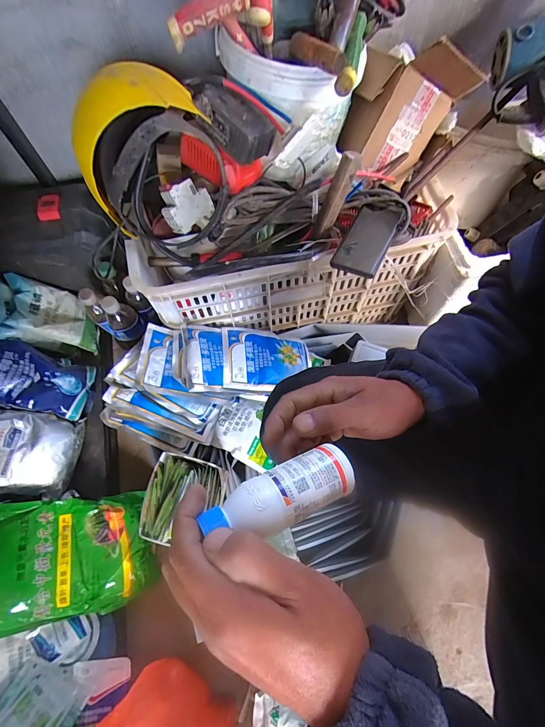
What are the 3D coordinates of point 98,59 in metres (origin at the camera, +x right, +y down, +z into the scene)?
(-0.317, -0.545, 0.668)

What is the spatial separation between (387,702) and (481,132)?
83.0 cm

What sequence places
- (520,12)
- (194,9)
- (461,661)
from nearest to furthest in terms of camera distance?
(194,9) → (461,661) → (520,12)

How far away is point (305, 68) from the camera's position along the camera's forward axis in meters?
0.505

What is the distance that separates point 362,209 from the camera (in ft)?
1.994

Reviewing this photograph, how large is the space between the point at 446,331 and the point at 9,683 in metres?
0.904

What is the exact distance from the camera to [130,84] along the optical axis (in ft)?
1.618

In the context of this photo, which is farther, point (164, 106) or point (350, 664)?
point (164, 106)

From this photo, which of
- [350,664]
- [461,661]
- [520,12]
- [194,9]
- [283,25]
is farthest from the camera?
[520,12]

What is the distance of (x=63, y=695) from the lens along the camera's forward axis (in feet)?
1.687

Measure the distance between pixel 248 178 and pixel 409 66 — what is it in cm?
29.0

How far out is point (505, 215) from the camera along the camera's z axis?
715mm

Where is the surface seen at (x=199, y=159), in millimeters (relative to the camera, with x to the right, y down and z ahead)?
(-118, -327, 580)

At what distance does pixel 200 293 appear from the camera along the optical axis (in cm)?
62.3

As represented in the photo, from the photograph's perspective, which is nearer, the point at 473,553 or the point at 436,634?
the point at 436,634

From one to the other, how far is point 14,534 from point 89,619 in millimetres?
212

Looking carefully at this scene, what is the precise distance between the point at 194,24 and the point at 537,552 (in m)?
0.739

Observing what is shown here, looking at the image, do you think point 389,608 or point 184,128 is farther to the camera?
point 389,608

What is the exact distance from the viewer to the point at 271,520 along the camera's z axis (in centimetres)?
21.3

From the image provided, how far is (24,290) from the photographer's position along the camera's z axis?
2.498ft

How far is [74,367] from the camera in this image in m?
0.761

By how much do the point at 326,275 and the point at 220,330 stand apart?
0.803 feet

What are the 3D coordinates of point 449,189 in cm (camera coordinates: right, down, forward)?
(36.9, -35.3, 72.0)
